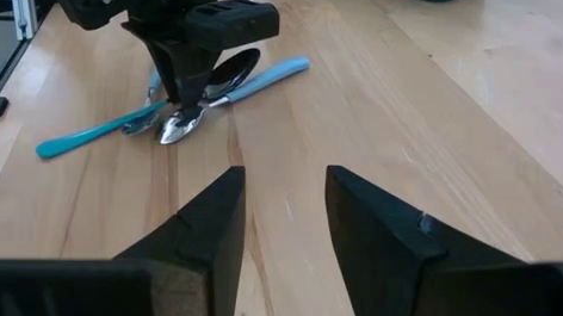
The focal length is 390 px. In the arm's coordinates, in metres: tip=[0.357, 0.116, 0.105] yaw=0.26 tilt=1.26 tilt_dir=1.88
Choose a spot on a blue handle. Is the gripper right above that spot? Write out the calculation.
Blue handle: pixel (295, 64)
Spot straight below the gripper: below the picture
Gap right in the picture ≈ 0.014 m
Gap up in the picture ≈ 0.229 m
Picture right, in the arm's axes = (cos(yaw), sin(yaw)) = (cos(0.26), sin(0.26)) = (0.966, 0.257)
Picture up, in the arm's axes = (-sin(yaw), cos(yaw)) = (-0.257, 0.966)
Move = gap right × picture right + gap up × picture up = 0.014 × (0.966, 0.257) + 0.229 × (-0.257, 0.966) = (-0.045, 0.225) m
Goal = tip + move = (0.357, 0.116) + (-0.045, 0.225) = (0.312, 0.341) m
Distance to move = √((-0.045)² + 0.225²) = 0.229 m
Lined up (within 0.02 m)? 0.229 ≥ 0.02, so no
